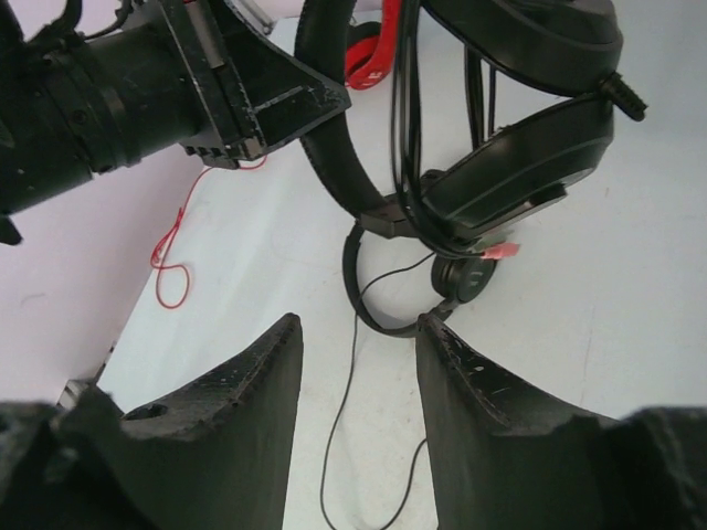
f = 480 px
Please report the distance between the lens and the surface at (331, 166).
0.293 m, roughly.
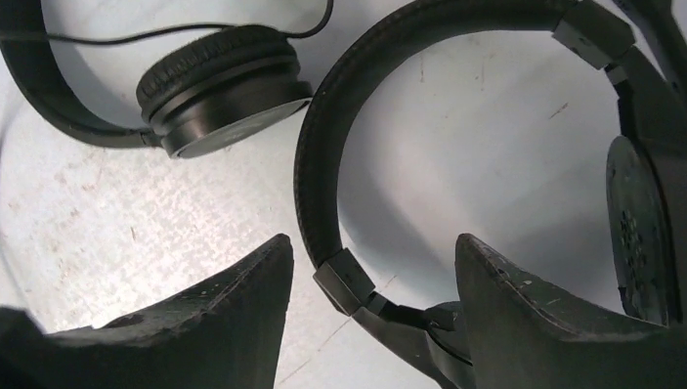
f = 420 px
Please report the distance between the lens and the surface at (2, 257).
0.270 m, roughly.
